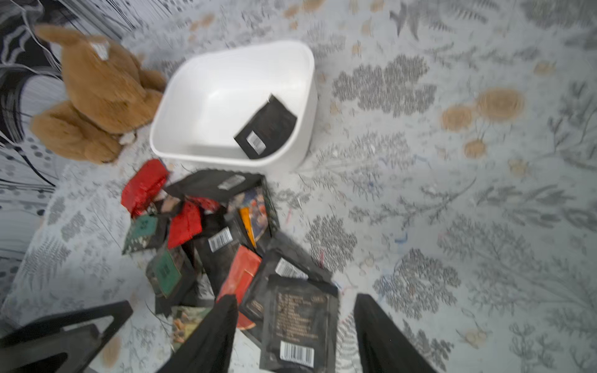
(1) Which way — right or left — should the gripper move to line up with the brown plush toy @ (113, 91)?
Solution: left
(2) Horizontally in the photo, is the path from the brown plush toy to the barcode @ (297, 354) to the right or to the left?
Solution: right
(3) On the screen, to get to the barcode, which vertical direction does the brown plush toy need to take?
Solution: down
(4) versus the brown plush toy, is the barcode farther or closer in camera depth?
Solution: closer
